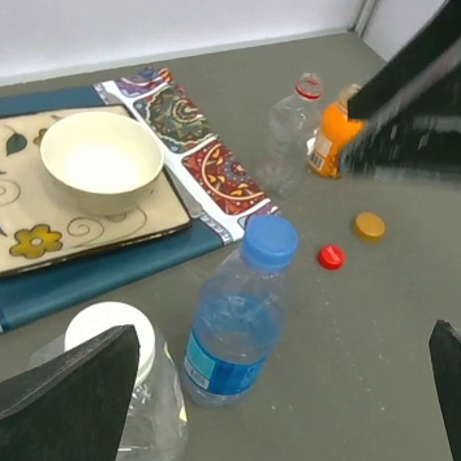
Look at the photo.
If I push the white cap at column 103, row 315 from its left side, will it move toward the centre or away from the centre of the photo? Toward the centre.
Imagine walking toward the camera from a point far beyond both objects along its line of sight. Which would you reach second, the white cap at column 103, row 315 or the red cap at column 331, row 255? The white cap.
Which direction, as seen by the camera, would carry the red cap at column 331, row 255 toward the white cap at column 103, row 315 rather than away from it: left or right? Left.
